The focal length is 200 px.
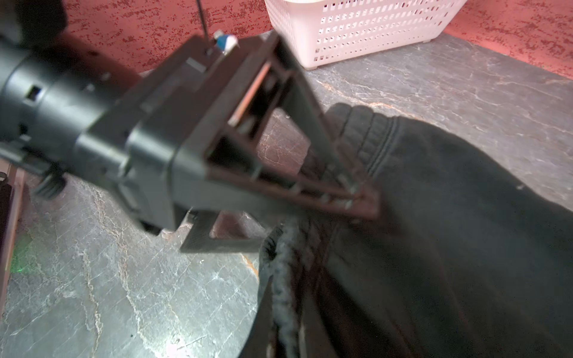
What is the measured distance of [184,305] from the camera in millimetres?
161

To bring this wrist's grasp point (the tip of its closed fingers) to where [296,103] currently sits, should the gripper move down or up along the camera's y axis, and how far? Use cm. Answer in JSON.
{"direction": "up", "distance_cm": 7.7}

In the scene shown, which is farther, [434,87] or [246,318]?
[434,87]

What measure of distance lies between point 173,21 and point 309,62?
286mm

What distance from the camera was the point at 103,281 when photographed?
0.174 meters

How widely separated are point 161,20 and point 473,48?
1.908ft

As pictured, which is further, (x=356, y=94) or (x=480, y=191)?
(x=356, y=94)

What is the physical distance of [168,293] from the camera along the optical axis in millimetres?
167

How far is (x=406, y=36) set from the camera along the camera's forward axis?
348 millimetres

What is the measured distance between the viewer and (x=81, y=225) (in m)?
0.205

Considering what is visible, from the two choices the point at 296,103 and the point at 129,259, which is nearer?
the point at 296,103

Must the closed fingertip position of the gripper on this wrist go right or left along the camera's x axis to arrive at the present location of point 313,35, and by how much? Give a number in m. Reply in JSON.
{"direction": "right", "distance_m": 0.045}

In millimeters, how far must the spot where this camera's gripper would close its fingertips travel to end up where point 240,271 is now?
91

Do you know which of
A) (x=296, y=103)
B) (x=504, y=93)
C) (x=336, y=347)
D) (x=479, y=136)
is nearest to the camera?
(x=296, y=103)

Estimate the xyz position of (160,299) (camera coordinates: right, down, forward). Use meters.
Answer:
(-0.100, 0.096, 0.165)

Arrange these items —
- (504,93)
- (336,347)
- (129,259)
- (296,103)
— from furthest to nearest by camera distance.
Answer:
(504,93) → (129,259) → (336,347) → (296,103)

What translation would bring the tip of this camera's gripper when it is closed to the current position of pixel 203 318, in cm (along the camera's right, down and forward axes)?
(-6.0, 5.5, 6.1)

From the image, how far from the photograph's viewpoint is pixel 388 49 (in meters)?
0.363

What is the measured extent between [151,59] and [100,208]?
329mm

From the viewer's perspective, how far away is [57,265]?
18.3cm

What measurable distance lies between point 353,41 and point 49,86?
0.355m

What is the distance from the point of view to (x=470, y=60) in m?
0.344

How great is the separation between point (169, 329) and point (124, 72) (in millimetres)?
167

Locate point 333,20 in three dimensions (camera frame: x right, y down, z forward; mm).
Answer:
(68, -192, 269)

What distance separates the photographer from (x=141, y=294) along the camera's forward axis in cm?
16.7

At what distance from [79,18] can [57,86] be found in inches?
16.03

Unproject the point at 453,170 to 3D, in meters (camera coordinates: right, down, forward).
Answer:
(0.141, -0.002, 0.165)
